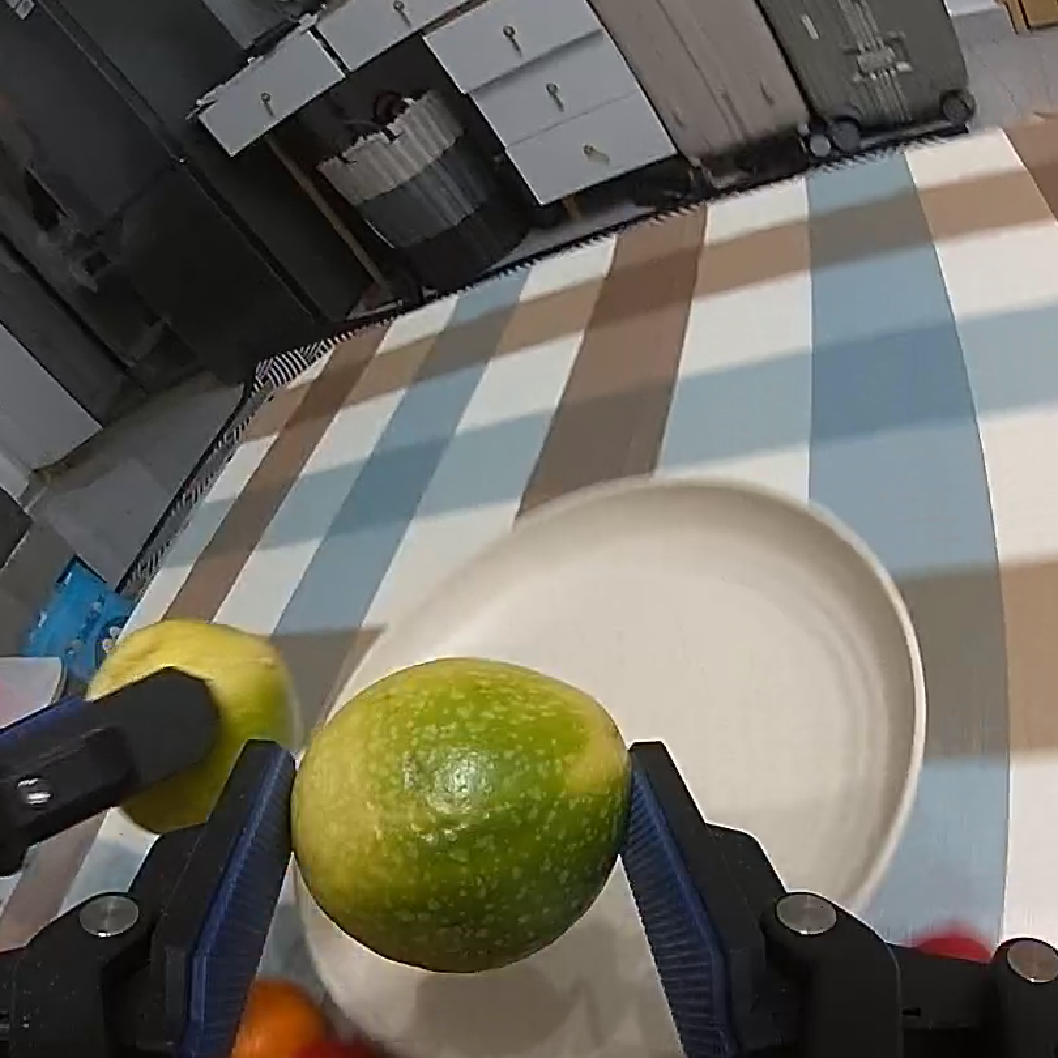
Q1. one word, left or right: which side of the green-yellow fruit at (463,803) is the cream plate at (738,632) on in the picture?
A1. right

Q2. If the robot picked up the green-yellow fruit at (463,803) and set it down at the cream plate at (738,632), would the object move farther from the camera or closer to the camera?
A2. farther

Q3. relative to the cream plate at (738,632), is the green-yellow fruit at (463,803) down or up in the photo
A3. down

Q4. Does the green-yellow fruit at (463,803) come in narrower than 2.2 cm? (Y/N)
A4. N

